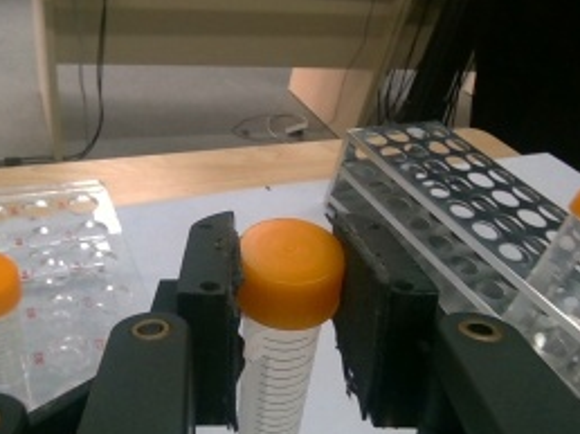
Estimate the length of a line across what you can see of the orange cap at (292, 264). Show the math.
Real span ~ 2.4 cm
Edges: (290, 329), (294, 219)
Span in the image = sqrt((294 - 290)**2 + (329 - 219)**2) = 110 px
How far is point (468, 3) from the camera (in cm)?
129.8
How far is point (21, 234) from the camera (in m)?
0.244
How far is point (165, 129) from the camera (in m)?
1.860
